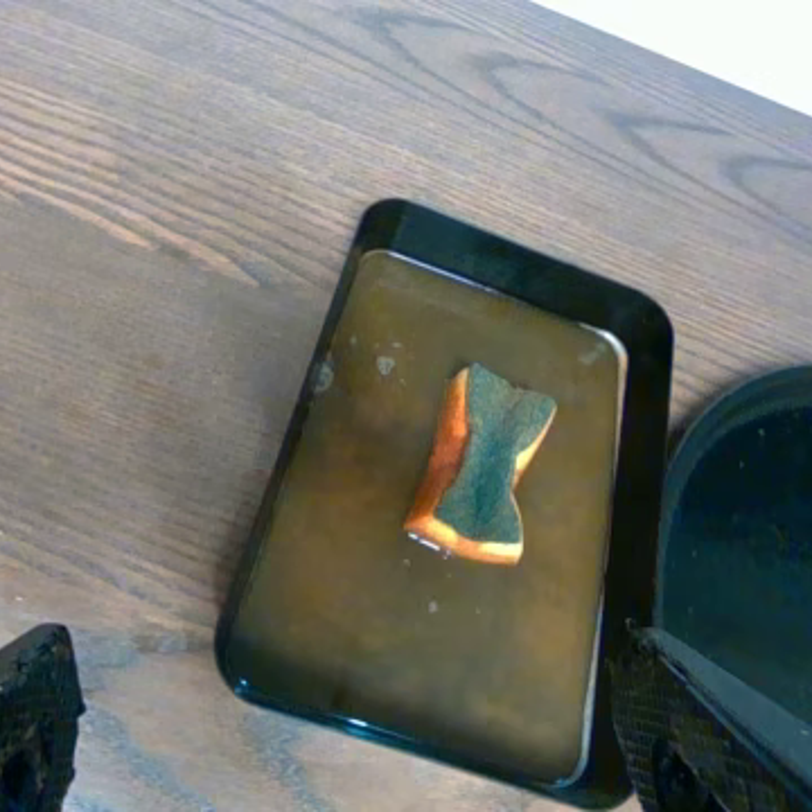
Input: How long is a straight line from the fingertips to the sponge at pixel (481, 465), in cm?
Output: Close to 26.9 centimetres.
Input: Hey, is the pan at pixel (343, 610) within 20 centimetres of your fingertips right now?
Output: no
